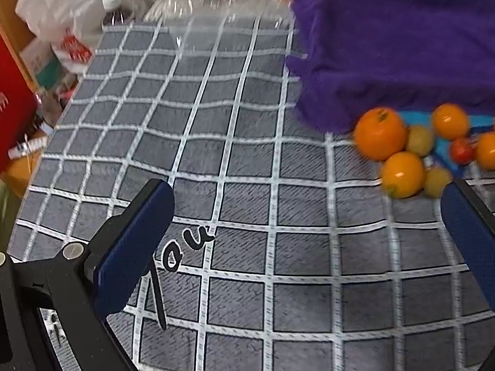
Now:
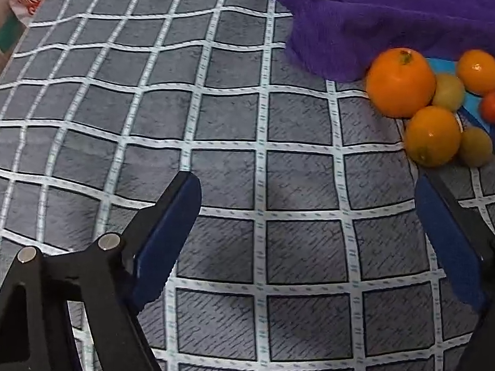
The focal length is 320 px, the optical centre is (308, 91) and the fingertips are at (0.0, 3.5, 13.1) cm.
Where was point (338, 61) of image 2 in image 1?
[334, 118]
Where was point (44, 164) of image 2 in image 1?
[110, 189]
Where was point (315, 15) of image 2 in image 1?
[315, 83]
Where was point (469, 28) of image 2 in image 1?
[443, 87]
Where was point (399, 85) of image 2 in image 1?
[376, 137]
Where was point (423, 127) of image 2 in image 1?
[393, 169]
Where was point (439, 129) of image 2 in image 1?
[406, 170]
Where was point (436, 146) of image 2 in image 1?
[402, 183]
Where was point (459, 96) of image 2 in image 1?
[428, 143]
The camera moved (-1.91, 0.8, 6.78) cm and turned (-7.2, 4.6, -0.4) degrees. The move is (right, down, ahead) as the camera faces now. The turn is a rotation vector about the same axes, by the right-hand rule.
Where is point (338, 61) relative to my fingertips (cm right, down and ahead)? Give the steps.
Match in image 1: (334, 118)
Lens distortion: small
Without the rotation = (334, 118) rotated by (7.2, -4.6, 0.4) degrees = (308, 78)
Parallax in x = 308 − 338 = -30 px
Pixels from centre = 308 − 308 = 0 px
Depth = (focal length × move right − pixels from centre × move ahead) / parallax = (320 × (-1.91) − 0 × 6.78) / (-30) = (-611.2 − 0) / (-30) = -611.2 / (-30) = 20.4 cm
Right of the camera = (x − centre x) × depth / focal length = (338 − 308) × 20.4 / 320 = 1.9 cm
Down from the camera = (y − centre y) × depth / focal length = (61 − 91) × 20.4 / 320 = -1.9 cm
Offset = (right, down, depth) − fingertips = (1.9, -1.9, 20.4) − (0.0, 3.5, 13.1) = (1.9, -5.4, 7.3) cm
Would closing now pinch that exact spot? no
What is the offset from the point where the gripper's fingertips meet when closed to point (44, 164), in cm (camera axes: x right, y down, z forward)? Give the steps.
Match in image 1: (110, 189)
Lens distortion: too large to triangulate
Depth ≈ 13.6 cm
Right of the camera ≈ -15.5 cm
Down from the camera ≈ 4.3 cm
Offset = (right, down, depth) − fingertips = (-15.5, 4.3, 13.6) − (0.0, 3.5, 13.1) = (-15.5, 0.8, 0.5) cm
Would closing now pinch that exact spot? no
